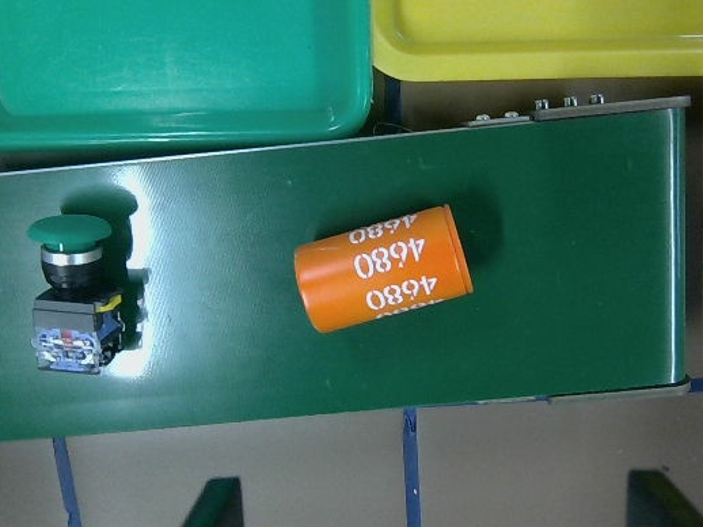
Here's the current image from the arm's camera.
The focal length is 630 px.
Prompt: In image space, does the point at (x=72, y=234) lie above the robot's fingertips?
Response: Yes.

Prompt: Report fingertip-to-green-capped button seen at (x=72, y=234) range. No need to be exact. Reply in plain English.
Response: 24cm in a straight line.

